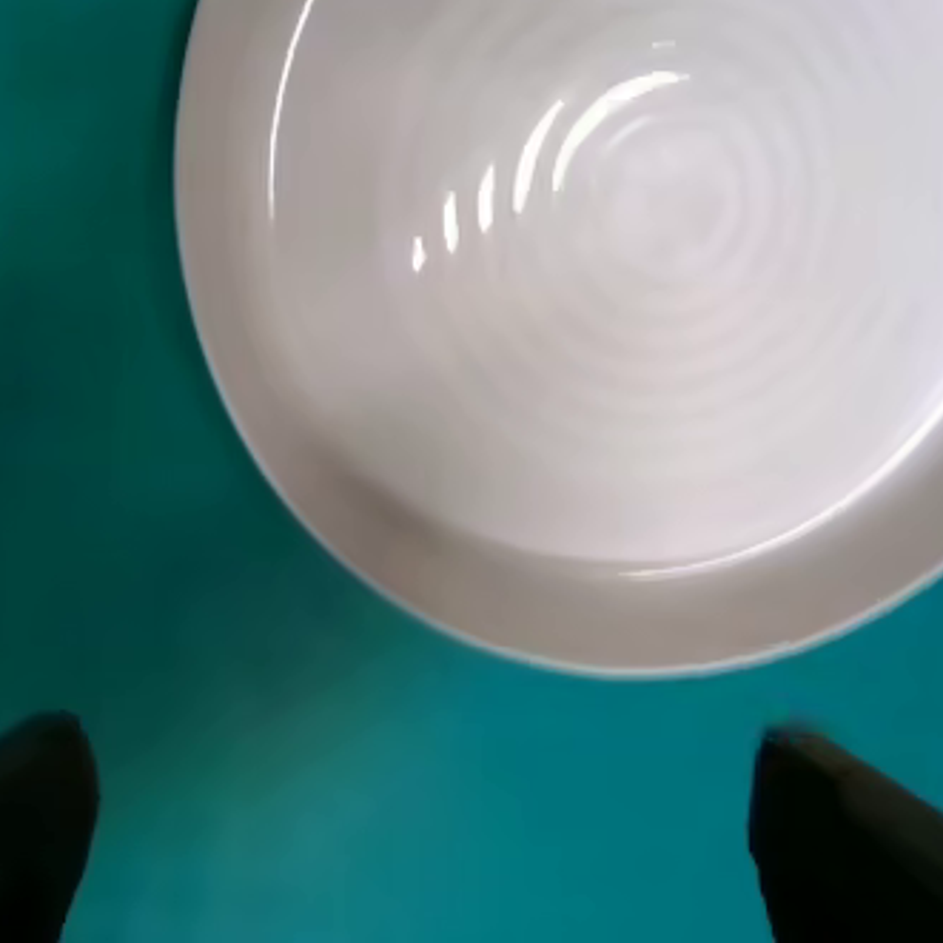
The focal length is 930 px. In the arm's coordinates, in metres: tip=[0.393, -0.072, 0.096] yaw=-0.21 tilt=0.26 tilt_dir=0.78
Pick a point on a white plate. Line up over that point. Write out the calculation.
White plate: pixel (673, 198)
Where the gripper would land: (359, 510)
Error right in the picture ≈ 0.062 m
Error up in the picture ≈ 0.058 m
Picture right, in the arm's axes = (cos(yaw), sin(yaw)) = (cos(-0.21), sin(-0.21)) = (0.978, -0.208)
Picture up, in the arm's axes = (-sin(yaw), cos(yaw)) = (0.208, 0.978)
Move = error right * picture right + error up * picture up = 0.062 * (0.978, -0.208) + 0.058 * (0.208, 0.978) = (0.073, 0.044) m
Goal = tip + move = (0.393, -0.072) + (0.073, 0.044) = (0.466, -0.028) m
Length of the move = sqrt(0.073^2 + 0.044^2) = 0.085 m
Lined up to begin with (within 0.02 m)? 0.085 >= 0.02, so no
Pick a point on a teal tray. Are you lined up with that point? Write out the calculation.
Teal tray: pixel (383, 787)
Where the gripper would land: (359, 510)
Error right in the picture ≈ 0.006 m
Error up in the picture ≈ -0.072 m
Picture right, in the arm's axes = (cos(yaw), sin(yaw)) = (cos(-0.21), sin(-0.21)) = (0.978, -0.208)
Picture up, in the arm's axes = (-sin(yaw), cos(yaw)) = (0.208, 0.978)
Move = error right * picture right + error up * picture up = 0.006 * (0.978, -0.208) + (-0.072) * (0.208, 0.978) = (-0.009, -0.072) m
Goal = tip + move = (0.393, -0.072) + (-0.009, -0.072) = (0.384, -0.144) m
Length of the move = sqrt((-0.009)^2 + (-0.072)^2) = 0.073 m
Lined up (within 0.02 m)? 0.073 >= 0.02, so no
